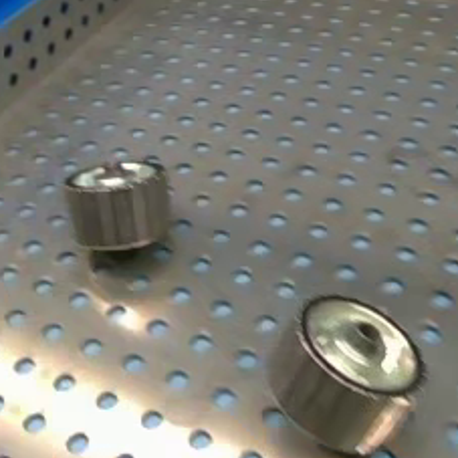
Operator: Taking the metal roller as the reference, is the perforated steel tray at pixel 323,81 closer or farther from the camera's point of view?
Robot: Farther
Operator: Vertically in the image, from the metal roller to the perforated steel tray at pixel 323,81: up or down?
Robot: Up
Operator: Considering only width, is the metal roller too wide to pass between fingers opened to 0.085 m?
Robot: No
